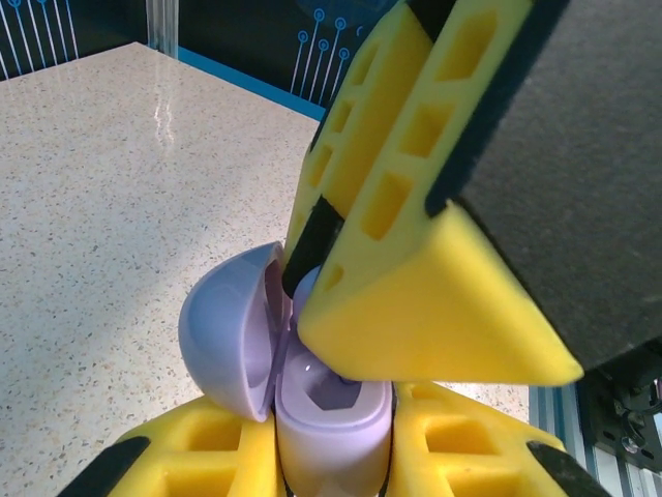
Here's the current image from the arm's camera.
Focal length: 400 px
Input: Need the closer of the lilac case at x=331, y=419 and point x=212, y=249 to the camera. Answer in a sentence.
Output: In this photo, of the lilac case at x=331, y=419 and point x=212, y=249, the one closer to the camera is the lilac case at x=331, y=419.
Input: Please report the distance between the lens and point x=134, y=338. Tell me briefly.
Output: The camera sees point x=134, y=338 at a depth of 31.5 cm.
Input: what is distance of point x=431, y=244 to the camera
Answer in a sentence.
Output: From the viewpoint of this photo, point x=431, y=244 is 4.5 cm away.
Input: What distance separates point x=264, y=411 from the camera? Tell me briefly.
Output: Along the camera's viewing axis, point x=264, y=411 is 6.5 cm out.
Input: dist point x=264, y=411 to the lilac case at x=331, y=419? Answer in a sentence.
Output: As the crow flies, point x=264, y=411 to the lilac case at x=331, y=419 is 1.1 cm.
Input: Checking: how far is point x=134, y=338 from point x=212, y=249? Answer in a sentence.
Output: In the real scene, point x=134, y=338 and point x=212, y=249 are separated by 11.6 cm, point to point.
